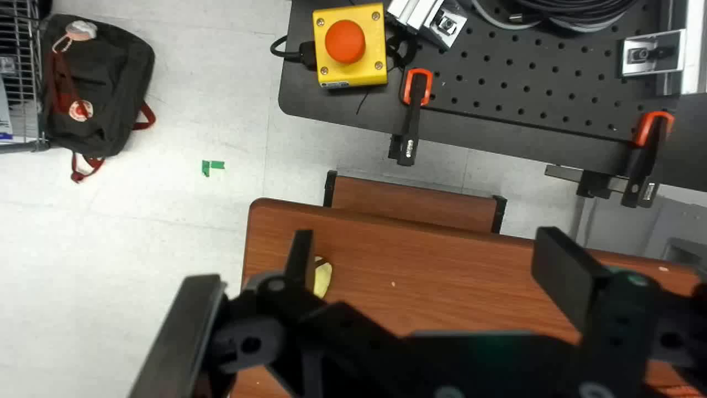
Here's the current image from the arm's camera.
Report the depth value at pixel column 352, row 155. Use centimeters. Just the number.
121.9

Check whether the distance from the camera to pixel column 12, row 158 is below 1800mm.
Yes

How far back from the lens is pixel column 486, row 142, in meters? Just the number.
0.515

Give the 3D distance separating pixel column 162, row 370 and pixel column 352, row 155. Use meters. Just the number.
1.149

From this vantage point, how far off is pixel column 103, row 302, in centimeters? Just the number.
138.8

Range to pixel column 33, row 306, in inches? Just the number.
55.3

